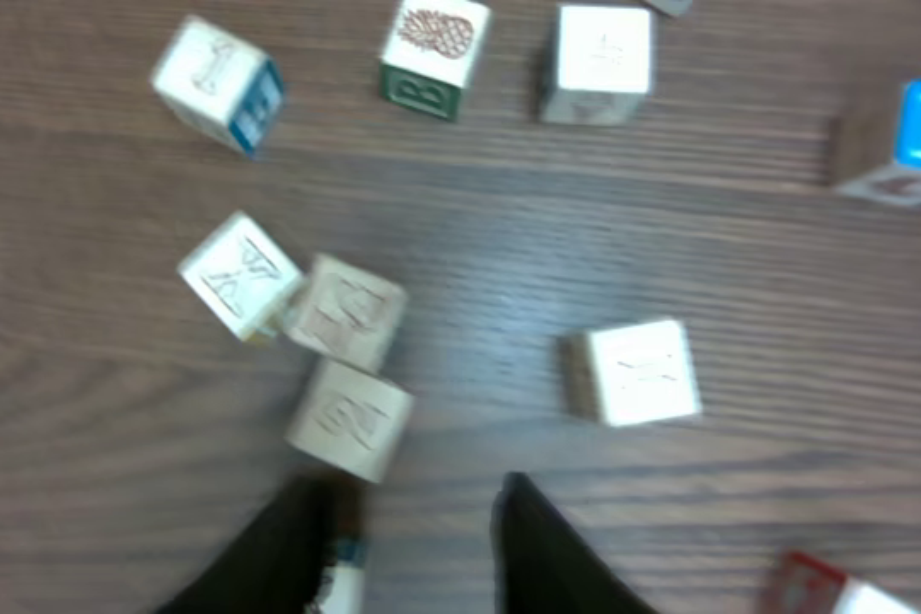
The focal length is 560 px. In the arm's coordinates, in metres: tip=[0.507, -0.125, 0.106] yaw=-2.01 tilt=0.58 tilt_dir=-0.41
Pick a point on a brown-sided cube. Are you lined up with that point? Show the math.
Brown-sided cube: at (348, 425)
Going straight down, the gripper lands at: (394, 446)
Error right in the picture ≈ -0.015 m
Error up in the picture ≈ 0.006 m
Picture right, in the arm's axes = (cos(yaw), sin(yaw)) = (cos(-2.01), sin(-2.01)) = (-0.425, -0.905)
Picture up, in the arm's axes = (-sin(yaw), cos(yaw)) = (0.905, -0.425)
Move = error right · picture right + error up · picture up = -0.015 · (-0.425, -0.905) + 0.006 · (0.905, -0.425) = (0.012, 0.011) m
Goal = tip + move = (0.507, -0.125) + (0.012, 0.011) = (0.519, -0.114) m
Distance to move = √(0.012² + 0.011²) = 0.016 m
Lined up (within 0.02 m)? 0.016 < 0.02, so yes
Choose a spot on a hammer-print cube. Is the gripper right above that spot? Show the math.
Hammer-print cube: at (887, 144)
Going straight down, the gripper lands at: (394, 446)
Error right in the picture ≈ 0.163 m
Error up in the picture ≈ 0.102 m
Picture right, in the arm's axes = (cos(yaw), sin(yaw)) = (cos(-2.01), sin(-2.01)) = (-0.425, -0.905)
Picture up, in the arm's axes = (-sin(yaw), cos(yaw)) = (0.905, -0.425)
Move = error right · picture right + error up · picture up = 0.163 · (-0.425, -0.905) + 0.102 · (0.905, -0.425) = (0.023, -0.191) m
Goal = tip + move = (0.507, -0.125) + (0.023, -0.191) = (0.530, -0.316) m
Distance to move = √(0.023² + (-0.191)²) = 0.192 m
Lined up (within 0.02 m)? 0.192 ≥ 0.02, so no
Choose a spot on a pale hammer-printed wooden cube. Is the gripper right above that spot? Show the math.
Pale hammer-printed wooden cube: at (215, 75)
Going straight down, the gripper lands at: (394, 446)
Error right in the picture ≈ -0.063 m
Error up in the picture ≈ 0.123 m
Picture right, in the arm's axes = (cos(yaw), sin(yaw)) = (cos(-2.01), sin(-2.01)) = (-0.425, -0.905)
Picture up, in the arm's axes = (-sin(yaw), cos(yaw)) = (0.905, -0.425)
Move = error right · picture right + error up · picture up = -0.063 · (-0.425, -0.905) + 0.123 · (0.905, -0.425) = (0.138, 0.005) m
Goal = tip + move = (0.507, -0.125) + (0.138, 0.005) = (0.645, -0.120) m
Distance to move = √(0.138² + 0.005²) = 0.138 m
Lined up (within 0.02 m)? 0.138 ≥ 0.02, so no
